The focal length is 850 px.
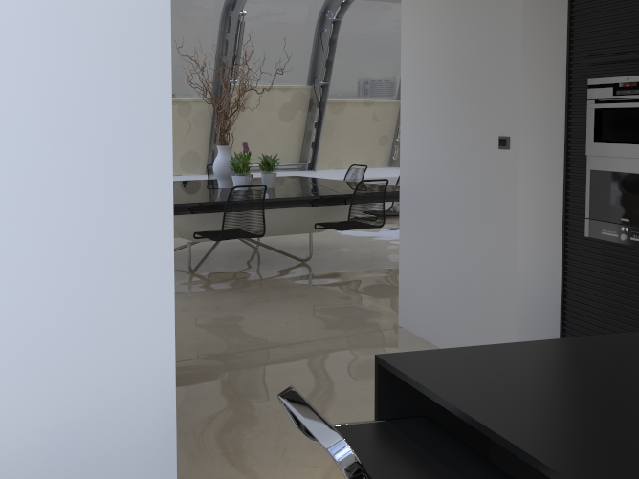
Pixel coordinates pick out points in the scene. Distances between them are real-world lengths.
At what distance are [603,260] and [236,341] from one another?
2.37 meters

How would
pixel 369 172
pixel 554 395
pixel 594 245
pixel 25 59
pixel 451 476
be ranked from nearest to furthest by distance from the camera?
pixel 451 476 → pixel 554 395 → pixel 25 59 → pixel 594 245 → pixel 369 172

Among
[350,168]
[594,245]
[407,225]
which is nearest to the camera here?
[594,245]

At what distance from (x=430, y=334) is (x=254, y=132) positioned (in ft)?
21.1

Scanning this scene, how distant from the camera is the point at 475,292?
16.6 feet

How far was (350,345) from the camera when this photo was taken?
5549 millimetres

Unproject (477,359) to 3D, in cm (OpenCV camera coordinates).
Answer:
(39, 30, 217)

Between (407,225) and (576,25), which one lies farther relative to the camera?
(407,225)

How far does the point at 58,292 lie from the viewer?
235cm

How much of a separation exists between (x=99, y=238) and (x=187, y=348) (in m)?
3.14

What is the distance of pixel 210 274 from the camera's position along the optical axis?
797 centimetres

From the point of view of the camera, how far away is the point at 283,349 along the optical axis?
543cm

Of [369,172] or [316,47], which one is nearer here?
[316,47]

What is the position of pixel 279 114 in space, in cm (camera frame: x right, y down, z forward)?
(-55, -172, 1159)

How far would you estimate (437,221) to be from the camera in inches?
215

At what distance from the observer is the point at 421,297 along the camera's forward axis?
5.74 metres

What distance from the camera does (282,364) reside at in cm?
510

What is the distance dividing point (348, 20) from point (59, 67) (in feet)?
32.0

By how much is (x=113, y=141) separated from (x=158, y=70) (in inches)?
9.5

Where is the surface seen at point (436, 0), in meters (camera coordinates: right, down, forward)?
(0.73, -1.50, 5.31)

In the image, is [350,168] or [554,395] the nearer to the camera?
[554,395]

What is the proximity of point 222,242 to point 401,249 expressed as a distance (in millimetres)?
4428

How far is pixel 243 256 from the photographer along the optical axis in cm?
904
